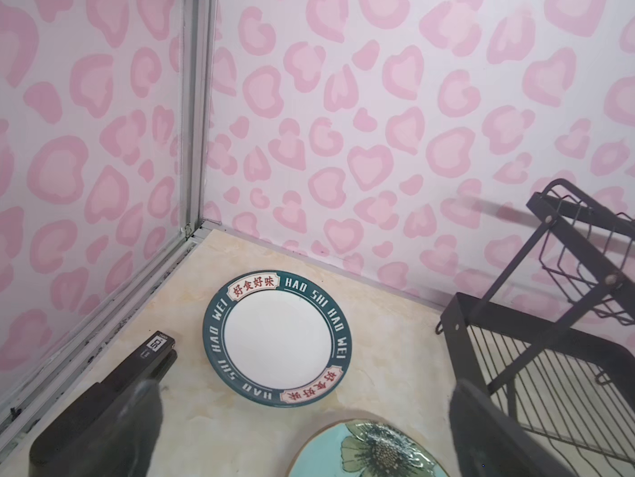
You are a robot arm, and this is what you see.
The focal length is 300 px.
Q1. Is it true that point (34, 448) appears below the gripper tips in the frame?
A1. Yep

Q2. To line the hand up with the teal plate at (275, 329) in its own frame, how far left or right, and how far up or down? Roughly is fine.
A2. 3 cm left, 23 cm down

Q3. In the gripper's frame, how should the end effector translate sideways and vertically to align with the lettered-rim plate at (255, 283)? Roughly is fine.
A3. 7 cm left, 20 cm down

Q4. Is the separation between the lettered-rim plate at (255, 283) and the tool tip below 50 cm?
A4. Yep

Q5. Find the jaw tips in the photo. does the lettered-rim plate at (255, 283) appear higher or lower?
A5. Higher

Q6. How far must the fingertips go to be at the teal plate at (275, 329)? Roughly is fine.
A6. Around 35 cm

